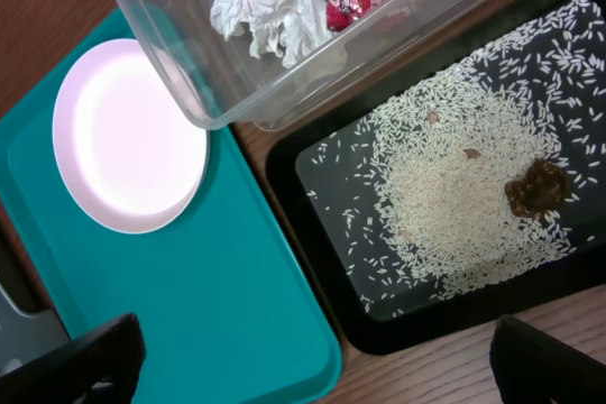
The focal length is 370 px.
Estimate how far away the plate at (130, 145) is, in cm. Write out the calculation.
Physical span ≈ 18.3 cm
Opposite edges: (68, 71), (178, 215)
Span in pixels = sqrt((178 - 68)^2 + (215 - 71)^2) = 181 px
Depth = focal length * physical span / span in pixels = 370 * 18.3 / 181 = 37.4 cm
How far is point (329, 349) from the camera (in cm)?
33.5
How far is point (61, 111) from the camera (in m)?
0.371
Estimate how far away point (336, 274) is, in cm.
32.3
